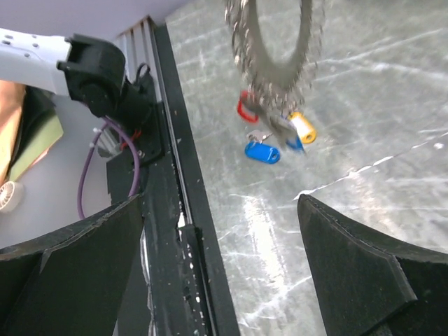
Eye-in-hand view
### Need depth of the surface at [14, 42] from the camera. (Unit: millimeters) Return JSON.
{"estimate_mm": 332}

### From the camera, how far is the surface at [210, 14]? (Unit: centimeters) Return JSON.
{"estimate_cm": 53.4}

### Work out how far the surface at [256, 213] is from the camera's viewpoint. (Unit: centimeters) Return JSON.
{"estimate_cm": 32.3}

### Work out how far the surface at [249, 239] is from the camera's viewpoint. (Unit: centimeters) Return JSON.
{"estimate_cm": 31.4}

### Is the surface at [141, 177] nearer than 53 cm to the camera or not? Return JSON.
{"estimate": true}

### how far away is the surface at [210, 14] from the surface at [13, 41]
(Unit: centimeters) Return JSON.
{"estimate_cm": 33.6}

